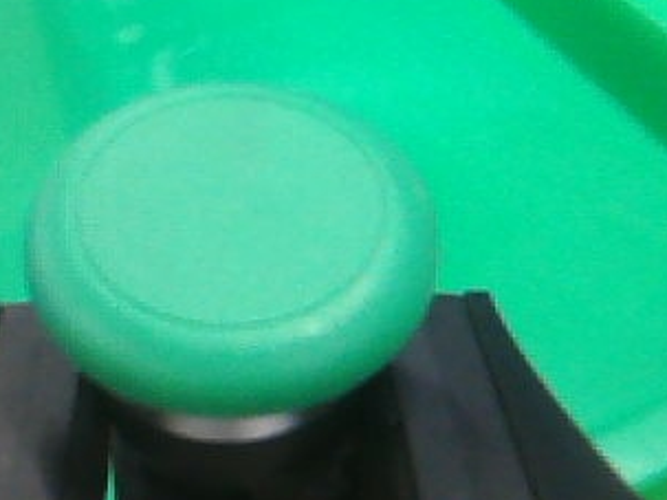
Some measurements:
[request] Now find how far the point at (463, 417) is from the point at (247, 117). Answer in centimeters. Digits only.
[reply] 3.2
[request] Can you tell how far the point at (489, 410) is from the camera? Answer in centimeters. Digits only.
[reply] 9.7
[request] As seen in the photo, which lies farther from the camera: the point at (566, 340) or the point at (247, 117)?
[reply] point at (566, 340)
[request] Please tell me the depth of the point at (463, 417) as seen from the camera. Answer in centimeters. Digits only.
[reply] 9.6
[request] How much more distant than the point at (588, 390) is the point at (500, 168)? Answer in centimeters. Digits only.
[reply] 4.9
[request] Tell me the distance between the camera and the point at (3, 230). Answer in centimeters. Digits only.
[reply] 30.6
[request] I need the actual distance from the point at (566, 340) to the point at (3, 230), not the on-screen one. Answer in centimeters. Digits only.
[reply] 15.6
